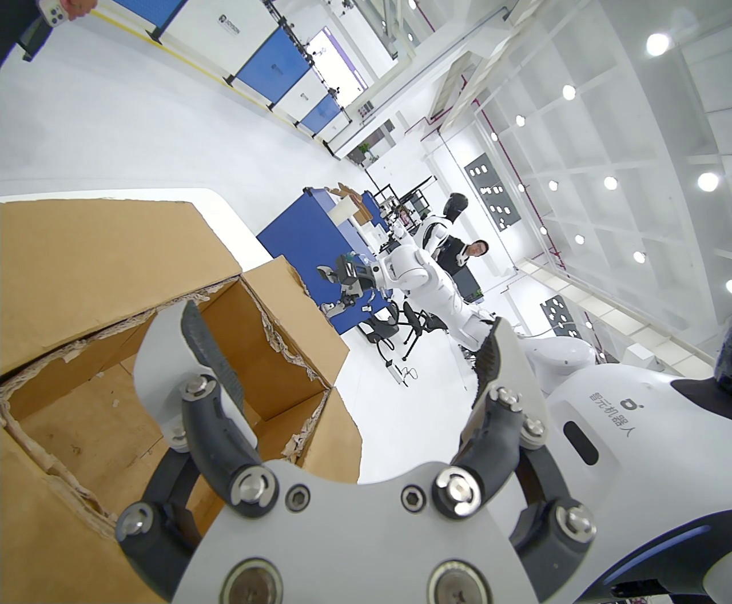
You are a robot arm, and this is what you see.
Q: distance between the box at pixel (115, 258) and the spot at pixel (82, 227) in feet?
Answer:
0.1
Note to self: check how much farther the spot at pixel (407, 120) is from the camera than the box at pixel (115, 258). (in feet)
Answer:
19.6
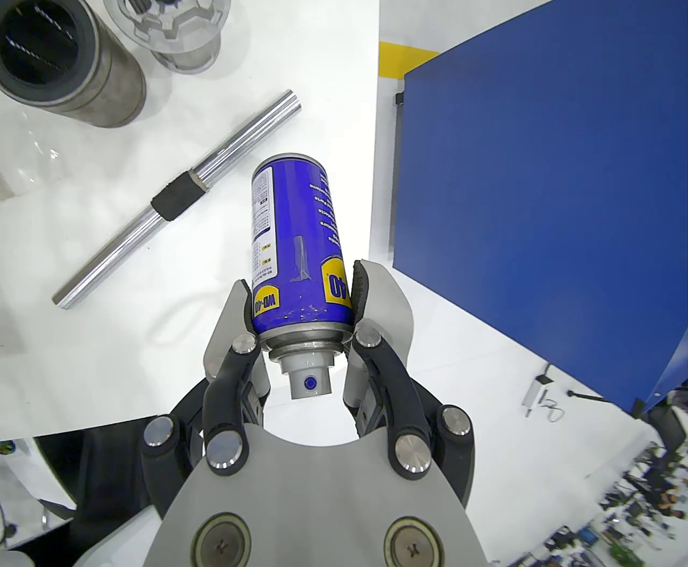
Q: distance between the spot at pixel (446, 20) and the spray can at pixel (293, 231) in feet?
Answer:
4.2
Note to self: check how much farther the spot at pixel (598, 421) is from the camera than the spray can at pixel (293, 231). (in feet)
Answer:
8.1
